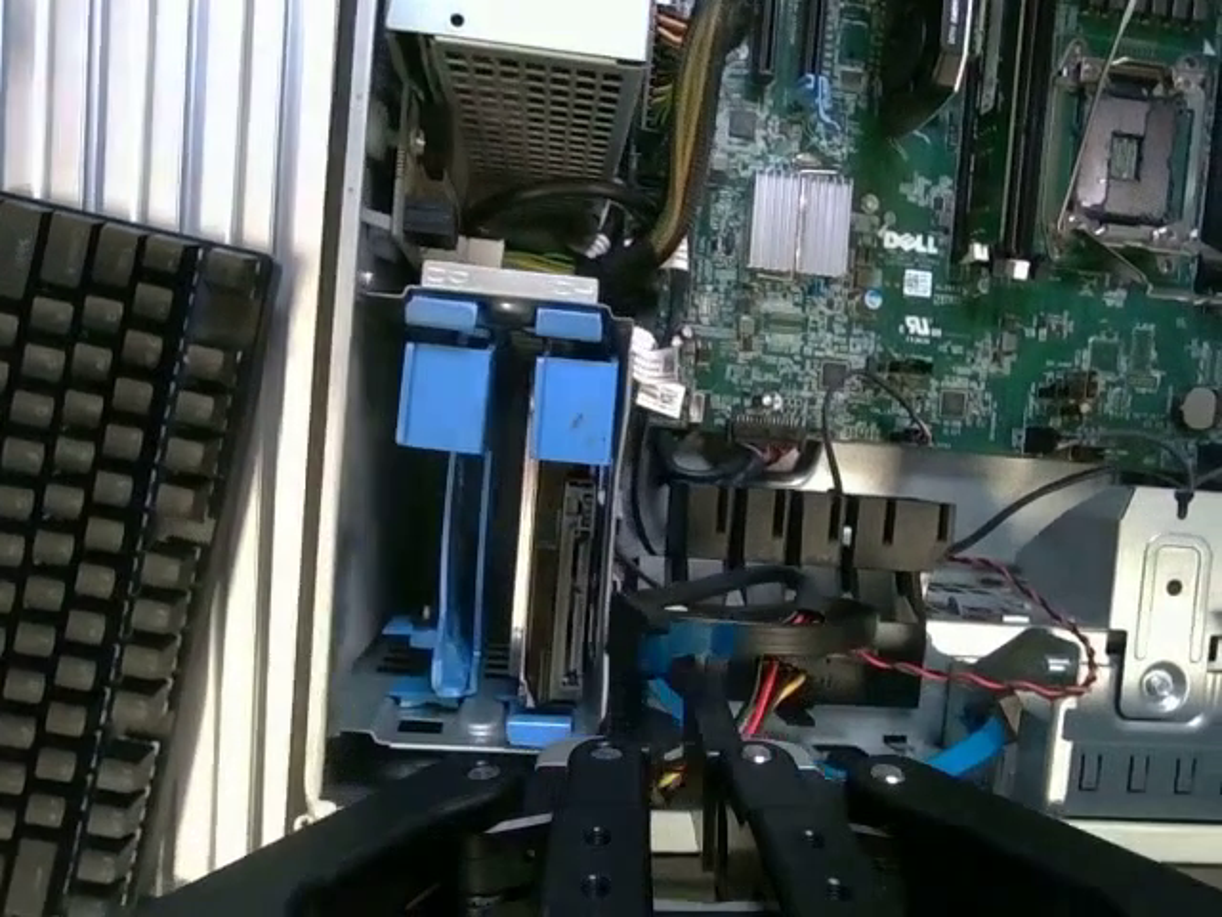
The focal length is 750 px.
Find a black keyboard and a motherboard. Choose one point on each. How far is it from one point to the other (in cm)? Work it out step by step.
Black keyboard: at (128, 323), depth ≈ 30.2 cm
Motherboard: at (961, 205), depth ≈ 34.0 cm
Offset in the image plane ≈ 36.1 cm
Depth offset = 34.0 - 30.2 = 3.8 cm
Total distance = sqrt(offset in the image plane^2 + depth offset^2) = sqrt(36.1^2 + 3.8^2) = 36.3 cm
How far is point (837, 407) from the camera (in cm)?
34.4
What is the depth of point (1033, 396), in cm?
35.3
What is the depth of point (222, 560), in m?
0.338
